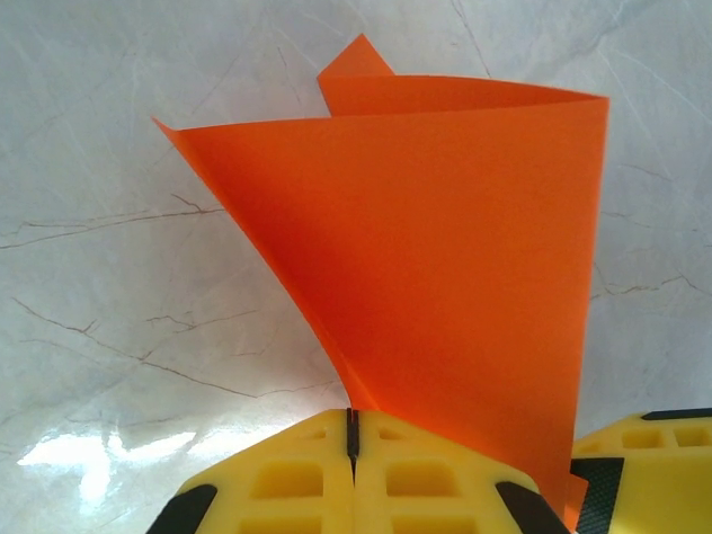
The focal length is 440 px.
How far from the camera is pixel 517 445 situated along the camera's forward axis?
0.131 m

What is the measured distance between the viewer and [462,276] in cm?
12.3

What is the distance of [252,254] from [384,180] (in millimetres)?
39

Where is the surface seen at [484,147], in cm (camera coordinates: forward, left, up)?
(11.9, -3.5, 3.2)

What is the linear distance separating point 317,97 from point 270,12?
0.073 feet

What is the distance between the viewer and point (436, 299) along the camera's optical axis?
0.123 meters

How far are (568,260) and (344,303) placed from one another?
0.069m

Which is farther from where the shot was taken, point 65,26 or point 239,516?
point 65,26

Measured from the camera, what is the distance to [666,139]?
6.02 inches

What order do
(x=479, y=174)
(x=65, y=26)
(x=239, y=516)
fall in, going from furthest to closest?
(x=479, y=174) > (x=65, y=26) > (x=239, y=516)

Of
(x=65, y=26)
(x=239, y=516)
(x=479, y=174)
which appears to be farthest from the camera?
(x=479, y=174)

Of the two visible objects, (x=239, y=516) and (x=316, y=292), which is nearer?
(x=239, y=516)

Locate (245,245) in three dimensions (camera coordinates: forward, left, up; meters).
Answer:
(0.113, 0.028, 0.006)

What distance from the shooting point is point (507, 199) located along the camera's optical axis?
0.122 meters

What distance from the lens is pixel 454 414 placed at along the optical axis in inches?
5.10

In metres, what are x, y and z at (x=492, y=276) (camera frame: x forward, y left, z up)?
(0.125, -0.039, -0.003)

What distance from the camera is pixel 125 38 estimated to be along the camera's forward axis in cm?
9.8

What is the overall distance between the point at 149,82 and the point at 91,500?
0.339 feet

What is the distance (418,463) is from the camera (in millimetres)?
70

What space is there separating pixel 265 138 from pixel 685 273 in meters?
0.159

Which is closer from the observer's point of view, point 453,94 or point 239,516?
point 239,516

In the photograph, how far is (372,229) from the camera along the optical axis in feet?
0.386

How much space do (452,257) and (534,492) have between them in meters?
0.070
